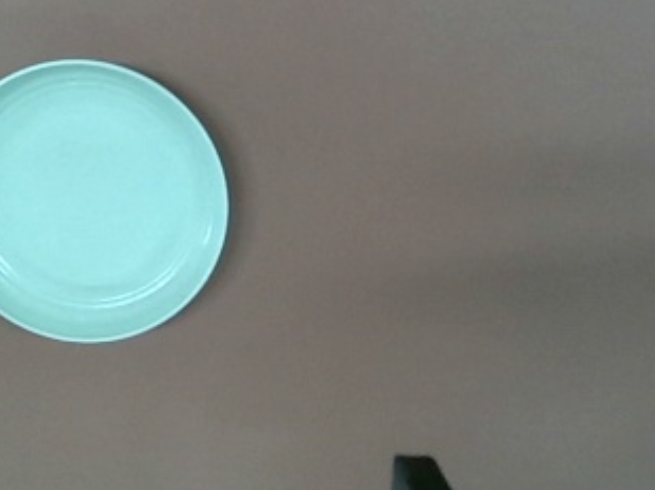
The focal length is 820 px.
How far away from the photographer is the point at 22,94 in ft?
1.729

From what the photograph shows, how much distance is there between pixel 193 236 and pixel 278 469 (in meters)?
0.200

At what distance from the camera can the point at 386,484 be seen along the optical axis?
25.75 inches

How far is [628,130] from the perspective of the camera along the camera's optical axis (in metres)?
0.587

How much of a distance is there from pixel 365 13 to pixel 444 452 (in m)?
0.332

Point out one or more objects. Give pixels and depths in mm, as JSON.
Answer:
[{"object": "green plate", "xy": [83, 200], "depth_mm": 559}]

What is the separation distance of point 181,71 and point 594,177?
0.966ft

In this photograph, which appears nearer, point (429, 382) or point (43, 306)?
point (43, 306)

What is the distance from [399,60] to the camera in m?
0.555

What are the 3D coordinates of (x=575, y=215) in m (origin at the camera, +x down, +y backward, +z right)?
(-0.022, -0.602, 0.171)

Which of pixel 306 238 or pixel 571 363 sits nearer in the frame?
pixel 306 238

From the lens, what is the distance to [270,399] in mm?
623

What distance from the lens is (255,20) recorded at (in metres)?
0.536

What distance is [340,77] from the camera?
1.818ft

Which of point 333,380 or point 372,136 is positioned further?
point 333,380

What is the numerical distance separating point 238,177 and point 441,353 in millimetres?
199

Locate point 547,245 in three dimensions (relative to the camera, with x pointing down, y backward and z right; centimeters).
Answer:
(-0.1, -60.7, 15.3)

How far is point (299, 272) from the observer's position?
594 mm
